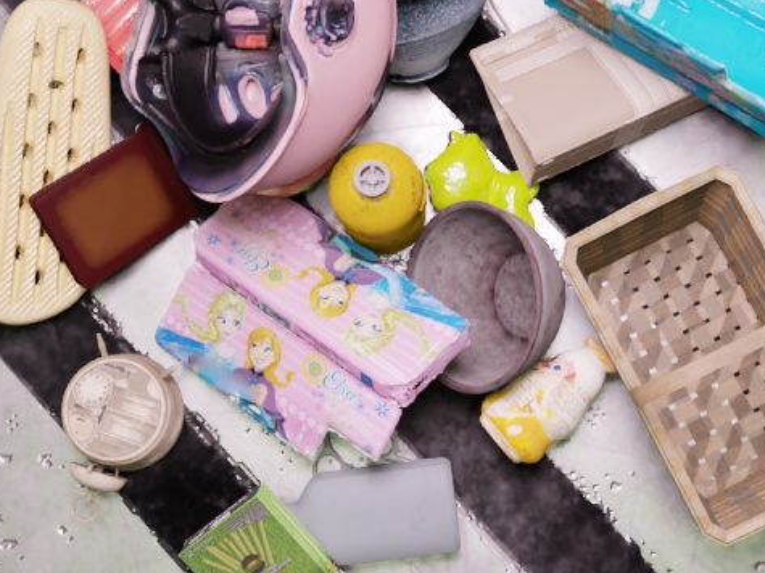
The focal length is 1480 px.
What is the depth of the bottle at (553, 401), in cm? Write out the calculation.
Opposite edges: (493, 440), (611, 366)
Real span ≈ 10.7 cm
Apparent span = sqrt((611 - 493)^2 + (440 - 366)^2) = 139 px
Distance from the camera = focal length * real span / apparent span = 1480 * 10.7 / 139 = 113.9 cm
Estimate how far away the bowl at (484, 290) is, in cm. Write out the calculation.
Opposite edges: (480, 201), (480, 394)
Real span ≈ 14.8 cm
Apparent span = 394 - 201 = 193 px
Distance from the camera = focal length * real span / apparent span = 1480 * 14.8 / 193 = 113.5 cm
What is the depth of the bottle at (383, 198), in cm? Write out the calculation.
Opposite edges: (378, 142), (379, 253)
Real span ≈ 8.4 cm
Apparent span = sqrt((379 - 378)^2 + (253 - 142)^2) = 111 px
Distance from the camera = focal length * real span / apparent span = 1480 * 8.4 / 111 = 112.0 cm
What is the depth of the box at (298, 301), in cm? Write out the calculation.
Opposite edges: (197, 228), (442, 372)
Real span ≈ 21.6 cm
Apparent span = sqrt((442 - 197)^2 + (372 - 228)^2) = 284 px
Distance from the camera = focal length * real span / apparent span = 1480 * 21.6 / 284 = 112.6 cm
